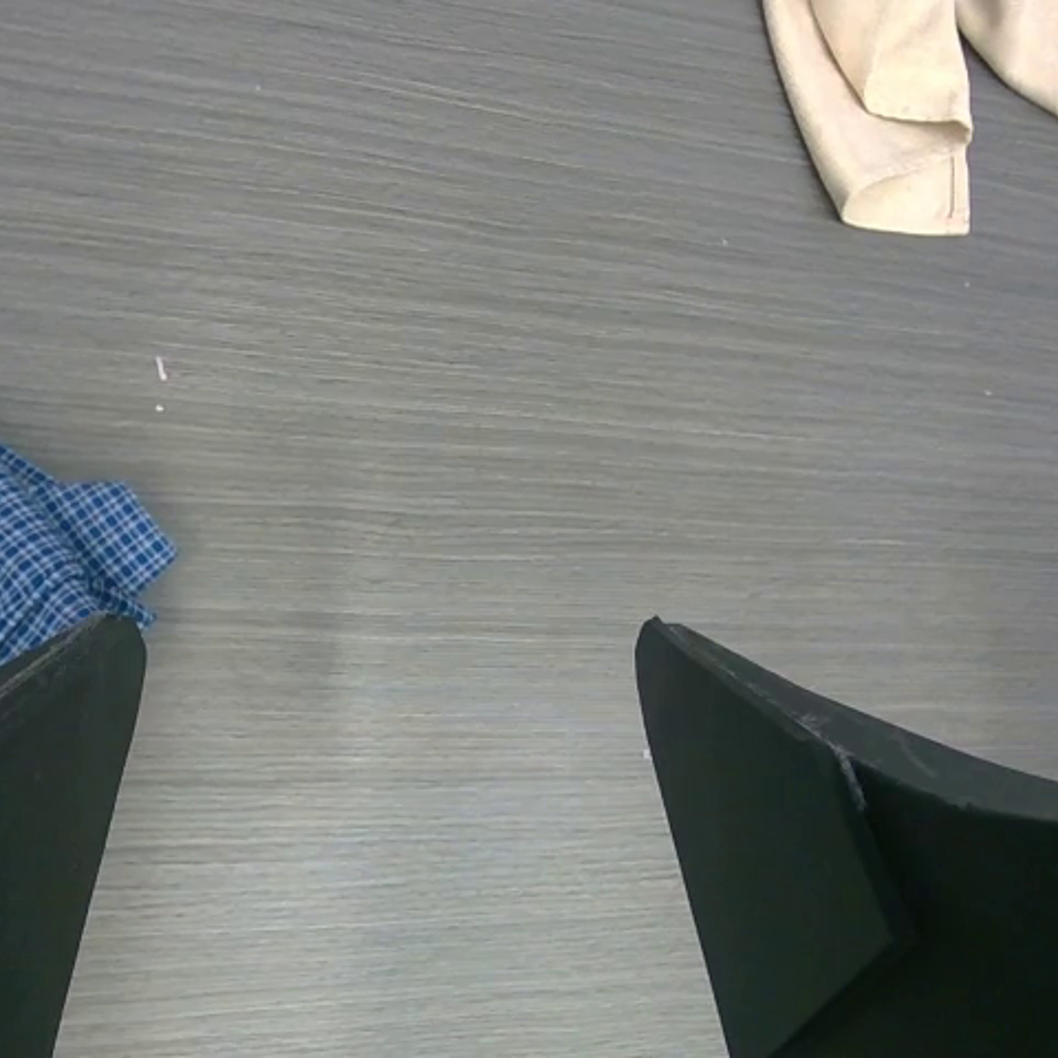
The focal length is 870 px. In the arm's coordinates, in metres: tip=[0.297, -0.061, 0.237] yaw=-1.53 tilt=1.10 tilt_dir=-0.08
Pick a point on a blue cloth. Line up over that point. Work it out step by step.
Blue cloth: at (60, 552)
Where the gripper would land: (275, 687)
Error right in the picture ≈ -0.081 m
Error up in the picture ≈ 0.044 m
Picture right, in the arm's axes = (cos(yaw), sin(yaw)) = (cos(-1.53), sin(-1.53)) = (0.041, -0.999)
Picture up, in the arm's axes = (-sin(yaw), cos(yaw)) = (0.999, 0.041)
Move = error right × picture right + error up × picture up = -0.081 × (0.041, -0.999) + 0.044 × (0.999, 0.041) = (0.041, 0.083) m
New position = tip + move = (0.297, -0.061) + (0.041, 0.083) = (0.338, 0.022) m
Length of the move = √(0.041² + 0.083²) = 0.093 m
Lined up to begin with (within 0.02 m)? 0.093 ≥ 0.02, so no
